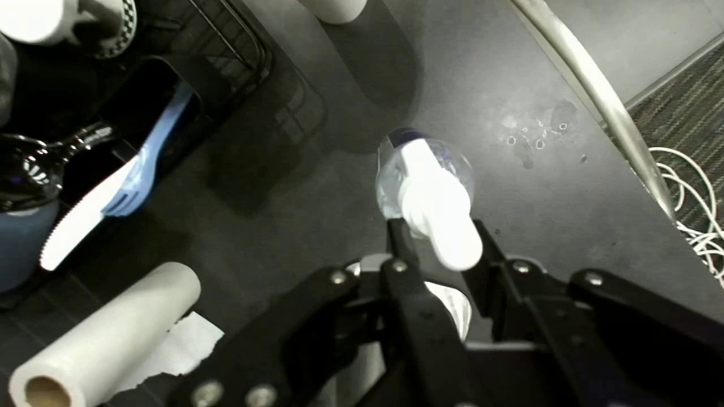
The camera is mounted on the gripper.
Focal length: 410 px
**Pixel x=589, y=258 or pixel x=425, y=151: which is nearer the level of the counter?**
pixel x=589, y=258

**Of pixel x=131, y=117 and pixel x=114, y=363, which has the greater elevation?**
pixel x=114, y=363

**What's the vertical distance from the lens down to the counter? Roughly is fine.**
466 mm

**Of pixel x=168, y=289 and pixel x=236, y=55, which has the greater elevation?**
pixel x=168, y=289

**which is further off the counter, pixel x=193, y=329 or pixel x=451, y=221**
pixel x=451, y=221

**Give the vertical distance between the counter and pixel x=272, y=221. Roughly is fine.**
0 mm

